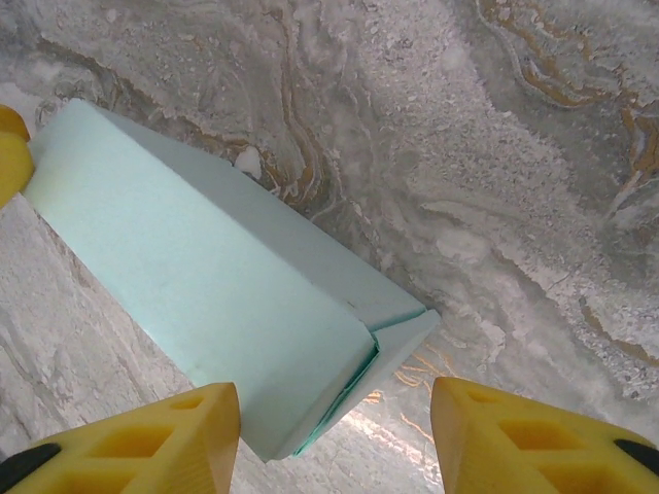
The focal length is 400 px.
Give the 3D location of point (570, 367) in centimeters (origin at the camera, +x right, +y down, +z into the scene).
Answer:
(10.3, 5.2, 17.1)

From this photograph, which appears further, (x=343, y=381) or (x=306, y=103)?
(x=306, y=103)

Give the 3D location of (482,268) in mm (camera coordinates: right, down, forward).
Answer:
(71, 10, 188)

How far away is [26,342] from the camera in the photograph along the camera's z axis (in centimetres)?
32.6

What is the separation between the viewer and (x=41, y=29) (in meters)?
0.337

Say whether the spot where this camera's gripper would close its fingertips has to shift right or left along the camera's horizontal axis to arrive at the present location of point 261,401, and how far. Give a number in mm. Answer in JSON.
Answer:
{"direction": "left", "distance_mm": 19}

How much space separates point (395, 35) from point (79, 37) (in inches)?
10.35

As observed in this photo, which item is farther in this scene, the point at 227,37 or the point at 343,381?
the point at 227,37

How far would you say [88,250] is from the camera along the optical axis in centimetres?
13.5

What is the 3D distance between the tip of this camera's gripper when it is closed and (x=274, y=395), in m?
0.018

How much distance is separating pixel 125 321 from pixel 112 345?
0.021 meters

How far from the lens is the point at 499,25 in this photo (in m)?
0.189

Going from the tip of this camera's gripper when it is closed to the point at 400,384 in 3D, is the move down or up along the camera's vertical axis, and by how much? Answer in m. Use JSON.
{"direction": "down", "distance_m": 0.033}

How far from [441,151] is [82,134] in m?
0.155

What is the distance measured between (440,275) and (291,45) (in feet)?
0.519

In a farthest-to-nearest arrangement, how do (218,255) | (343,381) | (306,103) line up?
(306,103) > (218,255) > (343,381)

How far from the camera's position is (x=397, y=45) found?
210 mm

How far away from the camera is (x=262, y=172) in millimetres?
240

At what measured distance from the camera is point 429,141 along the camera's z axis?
201mm

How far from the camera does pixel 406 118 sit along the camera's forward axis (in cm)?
20.6

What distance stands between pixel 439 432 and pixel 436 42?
18.6 centimetres

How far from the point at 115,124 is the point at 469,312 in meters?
0.169

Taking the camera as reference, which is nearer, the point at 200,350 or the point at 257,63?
the point at 200,350

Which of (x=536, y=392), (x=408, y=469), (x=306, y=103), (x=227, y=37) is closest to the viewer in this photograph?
(x=536, y=392)

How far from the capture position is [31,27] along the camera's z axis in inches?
13.53

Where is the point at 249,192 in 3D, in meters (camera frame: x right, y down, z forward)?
(-0.037, -0.025, 0.184)

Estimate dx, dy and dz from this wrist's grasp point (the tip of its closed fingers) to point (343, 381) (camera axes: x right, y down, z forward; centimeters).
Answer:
(0.2, -0.2, 0.7)
